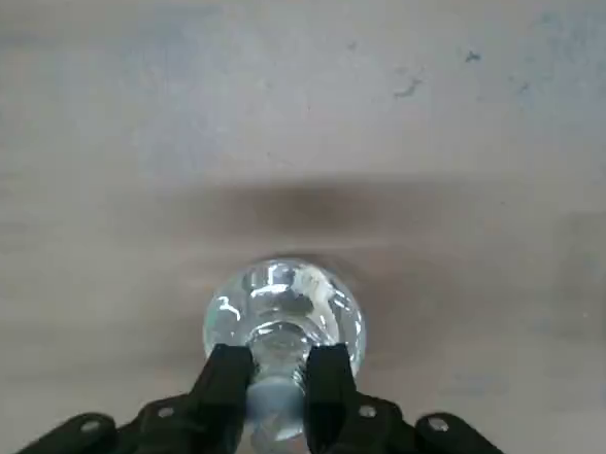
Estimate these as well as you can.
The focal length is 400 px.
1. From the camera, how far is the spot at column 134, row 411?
~24.5 cm
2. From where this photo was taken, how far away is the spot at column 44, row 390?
~24.3 cm
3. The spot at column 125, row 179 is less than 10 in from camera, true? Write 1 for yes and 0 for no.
1
